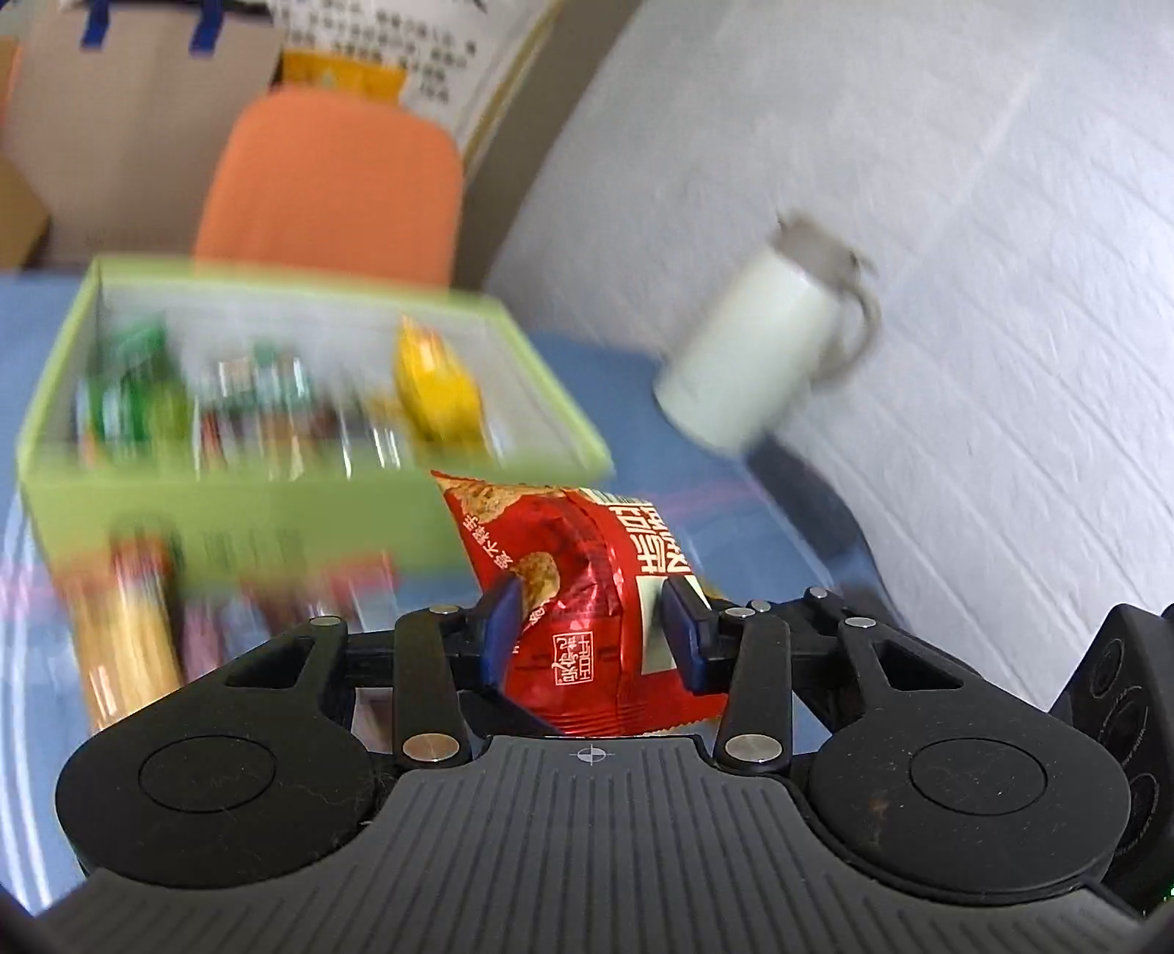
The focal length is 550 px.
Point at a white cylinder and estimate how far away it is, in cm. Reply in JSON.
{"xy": [756, 352], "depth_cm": 52.8}
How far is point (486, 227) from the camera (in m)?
1.124
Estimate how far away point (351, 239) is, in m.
0.604
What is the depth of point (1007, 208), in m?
0.415
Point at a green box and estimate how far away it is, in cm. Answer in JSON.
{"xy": [238, 521], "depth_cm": 18.6}
